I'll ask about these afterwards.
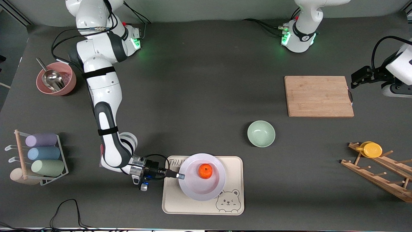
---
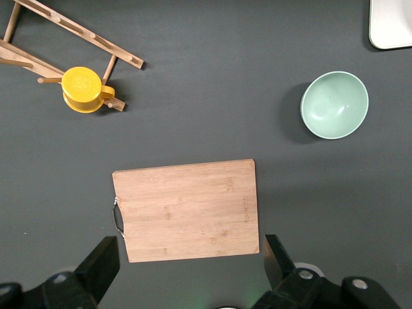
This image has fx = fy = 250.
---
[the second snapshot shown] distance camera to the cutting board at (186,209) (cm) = 59.6
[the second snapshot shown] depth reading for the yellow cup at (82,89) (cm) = 45.2
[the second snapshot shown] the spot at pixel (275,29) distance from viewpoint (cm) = 52.2
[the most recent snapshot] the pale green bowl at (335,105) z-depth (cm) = 54.3
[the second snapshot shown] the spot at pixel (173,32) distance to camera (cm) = 52.7
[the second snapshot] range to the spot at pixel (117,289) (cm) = 66.0
